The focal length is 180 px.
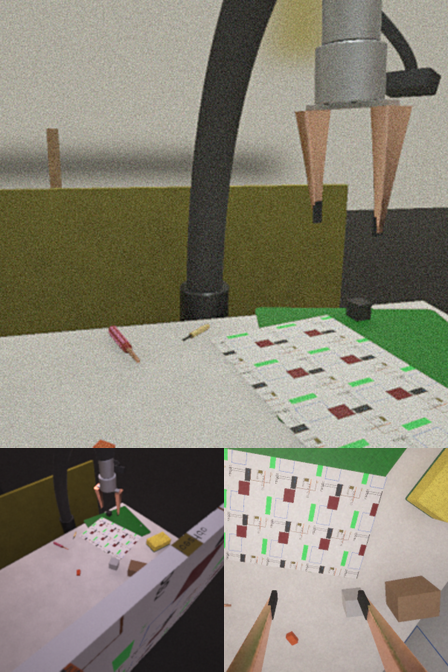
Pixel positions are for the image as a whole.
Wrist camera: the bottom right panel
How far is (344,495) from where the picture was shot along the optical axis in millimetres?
323

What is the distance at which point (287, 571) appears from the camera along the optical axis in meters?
0.372

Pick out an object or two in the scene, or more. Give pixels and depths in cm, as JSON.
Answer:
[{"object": "cube", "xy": [351, 602], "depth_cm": 37.9}, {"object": "block", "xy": [292, 637], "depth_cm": 43.3}, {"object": "box", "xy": [412, 598], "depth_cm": 37.8}]

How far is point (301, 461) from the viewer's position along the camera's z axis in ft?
0.932

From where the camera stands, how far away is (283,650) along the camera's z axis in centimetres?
46.3

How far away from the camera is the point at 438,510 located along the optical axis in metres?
0.328

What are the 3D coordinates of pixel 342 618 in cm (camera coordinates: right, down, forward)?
(0.8, 13.3, 44.8)

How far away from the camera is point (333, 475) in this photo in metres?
0.304

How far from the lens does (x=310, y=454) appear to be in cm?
28.3

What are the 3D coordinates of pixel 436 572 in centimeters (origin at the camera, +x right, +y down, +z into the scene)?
(20.6, 2.2, 43.4)

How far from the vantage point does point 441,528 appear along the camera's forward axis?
1.281 feet
